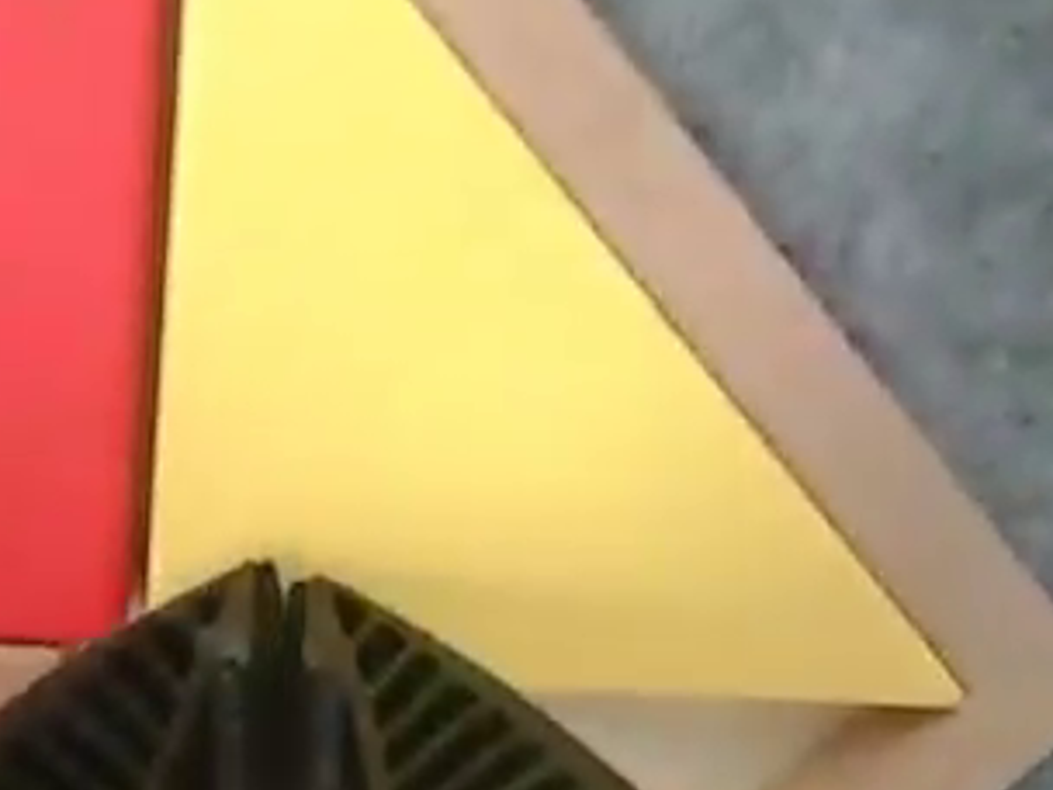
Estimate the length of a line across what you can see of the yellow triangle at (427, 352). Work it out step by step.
True size: about 4.8 cm
Edge pixels: (146, 578), (590, 223)
Size in pixels = sqrt((590 - 146)^2 + (578 - 223)^2) = 568 px
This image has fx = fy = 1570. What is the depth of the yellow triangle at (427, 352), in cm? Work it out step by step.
Depth = focal length * true size / size in pixels = 1570 * 4.8 / 568 = 13.3 cm
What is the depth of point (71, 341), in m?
0.13
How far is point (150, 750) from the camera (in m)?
0.10
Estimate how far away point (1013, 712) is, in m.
0.14
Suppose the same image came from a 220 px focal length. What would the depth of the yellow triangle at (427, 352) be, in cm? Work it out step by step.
Depth = focal length * true size / size in pixels = 220 * 4.8 / 568 = 1.9 cm
